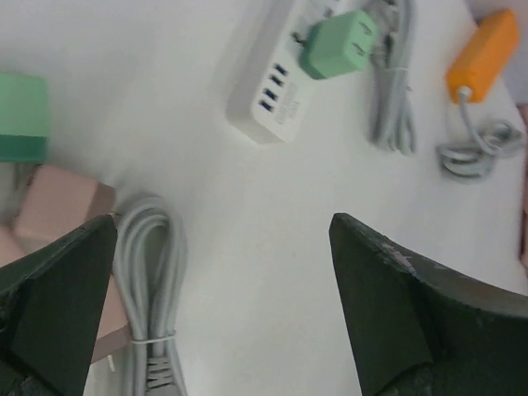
- After applying np.flipud to the image, which would appear lower, the white plastic power strip or the green plug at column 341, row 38?
- the green plug
- If the gripper must move toward the green plug, should it shift right or left in this view?
- right
